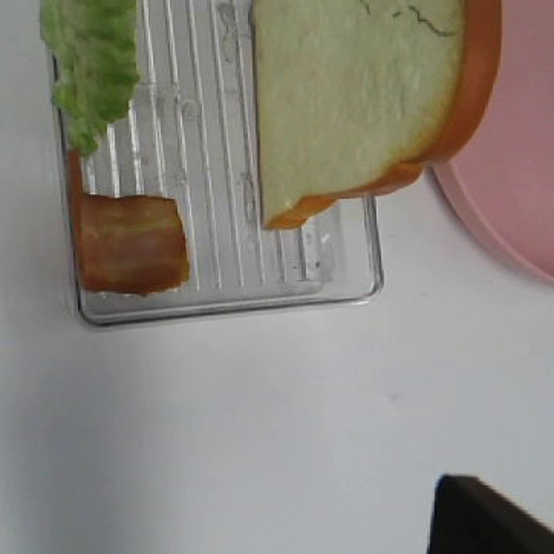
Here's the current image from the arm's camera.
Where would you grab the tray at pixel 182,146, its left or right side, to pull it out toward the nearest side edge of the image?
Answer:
left
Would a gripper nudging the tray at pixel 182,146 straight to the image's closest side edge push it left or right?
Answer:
left
